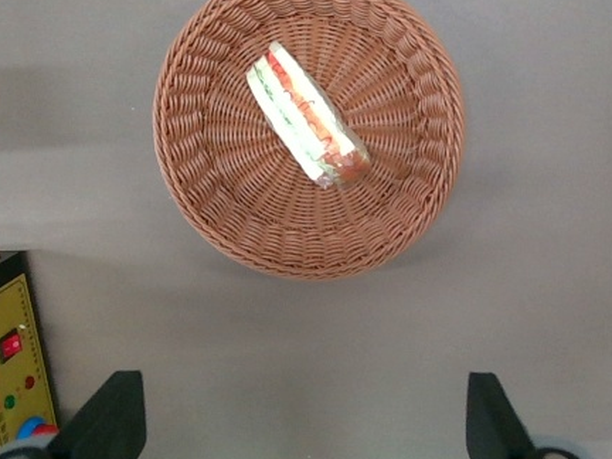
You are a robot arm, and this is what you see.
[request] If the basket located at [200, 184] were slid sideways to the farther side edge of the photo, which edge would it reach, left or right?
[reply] right
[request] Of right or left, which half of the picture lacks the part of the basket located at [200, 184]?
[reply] right
